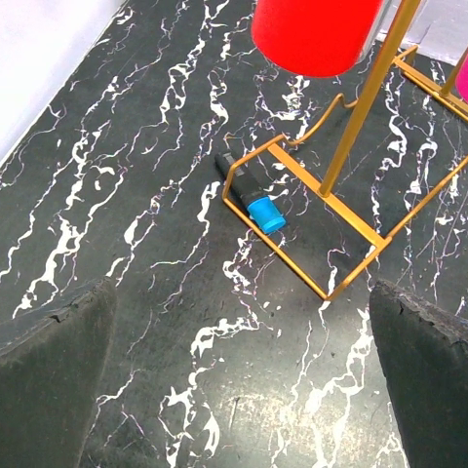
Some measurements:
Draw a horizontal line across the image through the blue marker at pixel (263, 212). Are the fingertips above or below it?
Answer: Below.
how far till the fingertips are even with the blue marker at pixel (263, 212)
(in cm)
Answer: 20.5 cm.
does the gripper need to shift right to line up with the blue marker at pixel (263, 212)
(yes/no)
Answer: Yes.
